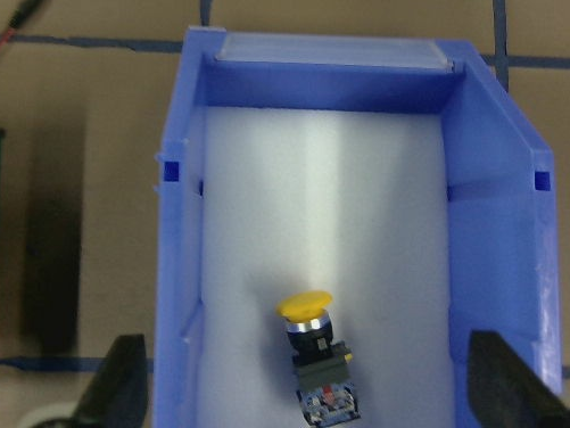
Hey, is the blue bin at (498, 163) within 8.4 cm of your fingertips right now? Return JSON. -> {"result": false}
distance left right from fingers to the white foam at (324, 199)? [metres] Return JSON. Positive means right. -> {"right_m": 0.030}
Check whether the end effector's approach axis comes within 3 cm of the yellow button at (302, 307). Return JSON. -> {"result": false}
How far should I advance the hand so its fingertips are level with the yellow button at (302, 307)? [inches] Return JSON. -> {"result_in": 6.7}
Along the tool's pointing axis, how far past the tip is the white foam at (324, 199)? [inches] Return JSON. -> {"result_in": 8.6}
